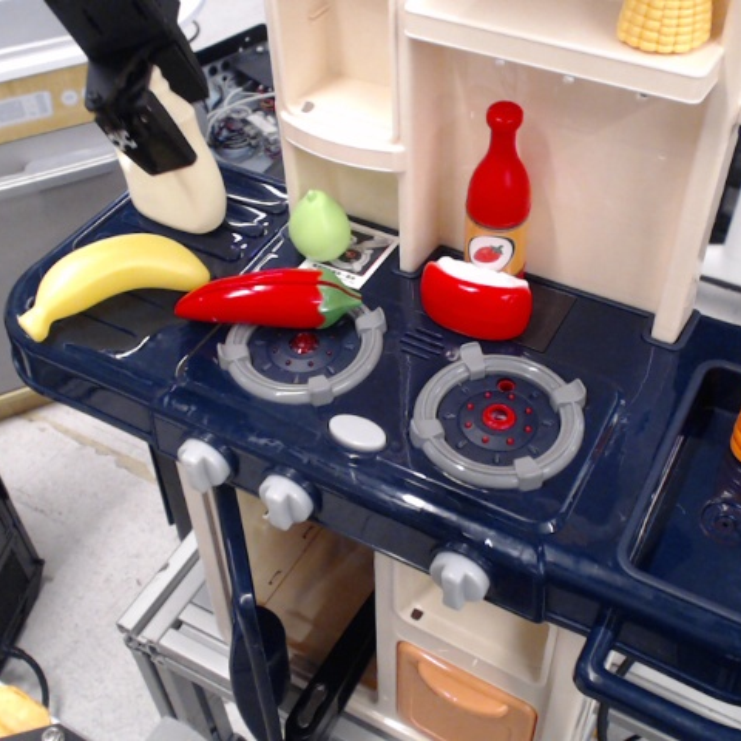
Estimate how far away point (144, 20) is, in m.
0.446
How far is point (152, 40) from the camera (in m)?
0.453
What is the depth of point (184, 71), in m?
0.521
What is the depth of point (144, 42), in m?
0.454
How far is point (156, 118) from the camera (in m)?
0.466
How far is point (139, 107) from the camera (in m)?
0.456
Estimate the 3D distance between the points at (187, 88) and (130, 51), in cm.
7.7
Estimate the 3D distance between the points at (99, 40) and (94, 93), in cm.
3.0
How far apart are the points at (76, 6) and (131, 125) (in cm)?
5.8
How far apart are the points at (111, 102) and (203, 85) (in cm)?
8.3
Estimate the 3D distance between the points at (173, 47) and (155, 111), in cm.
6.2
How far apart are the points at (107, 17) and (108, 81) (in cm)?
2.9
